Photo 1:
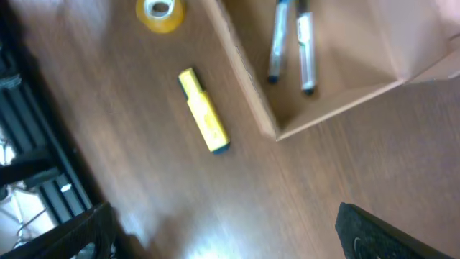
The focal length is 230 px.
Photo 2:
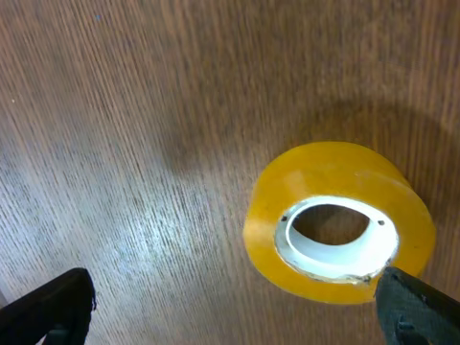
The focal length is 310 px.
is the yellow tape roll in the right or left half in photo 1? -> Left.
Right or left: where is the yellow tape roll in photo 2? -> Right.
